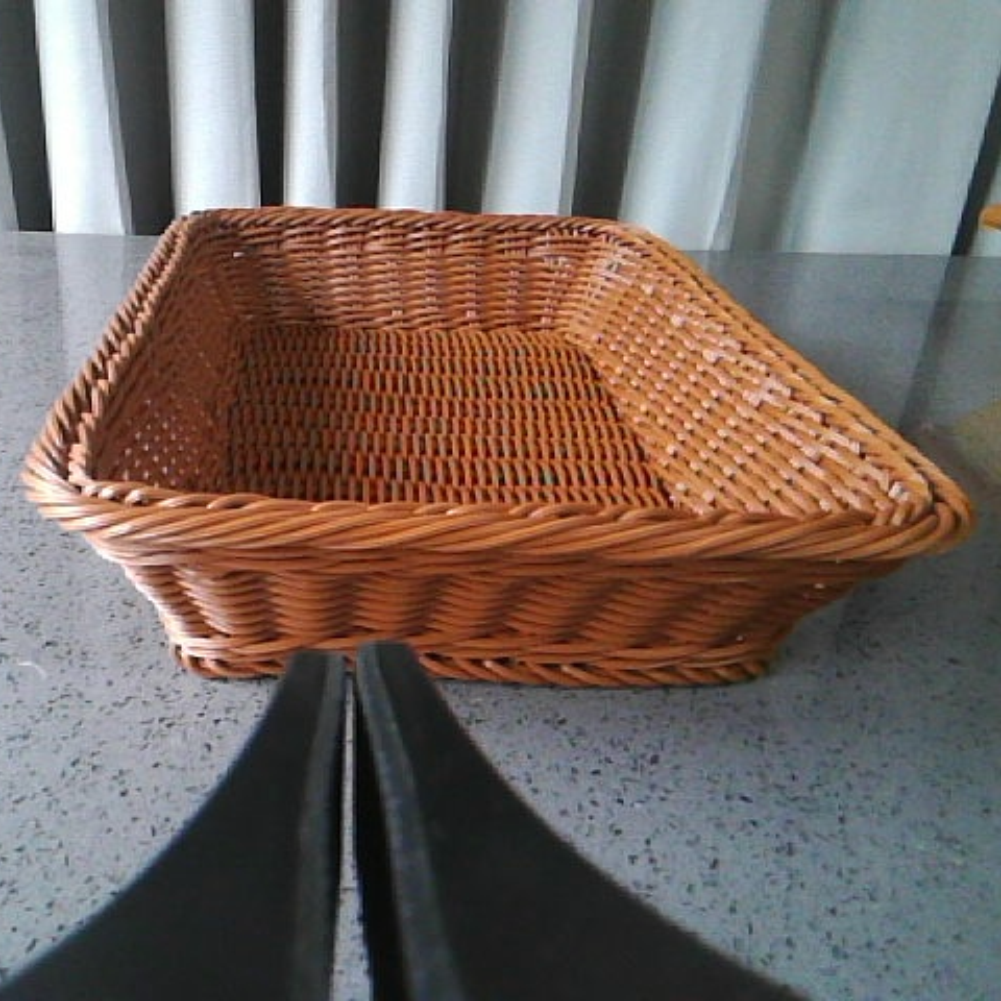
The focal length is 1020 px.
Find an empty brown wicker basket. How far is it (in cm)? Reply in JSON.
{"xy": [495, 524], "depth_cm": 23.9}
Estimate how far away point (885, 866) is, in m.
0.24
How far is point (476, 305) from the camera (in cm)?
53.8
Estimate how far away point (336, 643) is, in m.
0.28
